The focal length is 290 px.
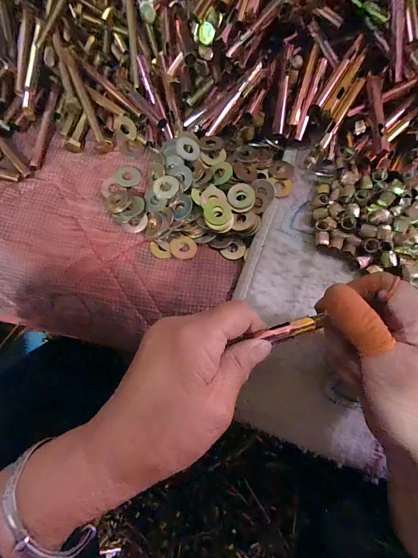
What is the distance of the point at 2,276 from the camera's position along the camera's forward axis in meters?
0.261

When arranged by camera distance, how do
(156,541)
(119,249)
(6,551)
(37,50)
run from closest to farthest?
(6,551) → (119,249) → (37,50) → (156,541)

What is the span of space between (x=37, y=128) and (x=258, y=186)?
0.233m

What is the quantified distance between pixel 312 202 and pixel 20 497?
30.0 centimetres

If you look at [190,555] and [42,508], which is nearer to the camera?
[42,508]

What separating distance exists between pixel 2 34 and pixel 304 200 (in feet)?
1.136

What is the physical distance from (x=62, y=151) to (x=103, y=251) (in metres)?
0.123

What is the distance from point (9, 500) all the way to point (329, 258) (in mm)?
270

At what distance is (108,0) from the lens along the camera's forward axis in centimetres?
30.0

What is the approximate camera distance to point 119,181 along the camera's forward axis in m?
0.281

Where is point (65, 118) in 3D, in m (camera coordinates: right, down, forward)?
(-0.150, -0.168, 0.300)

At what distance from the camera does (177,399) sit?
0.144m

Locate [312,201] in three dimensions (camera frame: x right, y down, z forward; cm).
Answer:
(10.0, -7.5, 27.9)

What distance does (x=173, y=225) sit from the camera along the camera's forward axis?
0.854 ft

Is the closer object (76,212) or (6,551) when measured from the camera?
(6,551)

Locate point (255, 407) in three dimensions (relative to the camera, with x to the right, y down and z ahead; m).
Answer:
(0.039, 0.107, 0.239)

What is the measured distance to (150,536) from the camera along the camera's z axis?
0.520 meters

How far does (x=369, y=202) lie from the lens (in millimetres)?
263

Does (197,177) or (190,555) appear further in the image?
(190,555)

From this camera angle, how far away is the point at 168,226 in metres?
0.259

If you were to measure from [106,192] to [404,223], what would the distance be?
274 millimetres

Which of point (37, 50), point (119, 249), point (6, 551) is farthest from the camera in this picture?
point (37, 50)

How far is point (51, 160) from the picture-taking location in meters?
0.286
